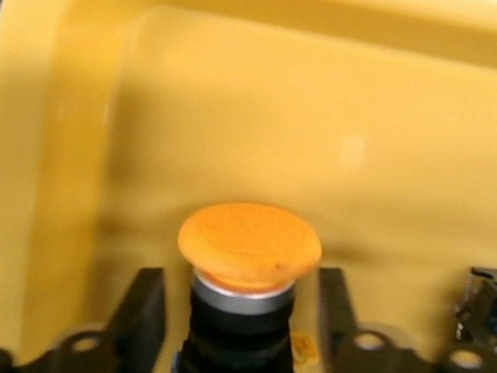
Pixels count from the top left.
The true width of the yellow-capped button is 0.038 metres.
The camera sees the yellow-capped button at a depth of 0.143 metres.
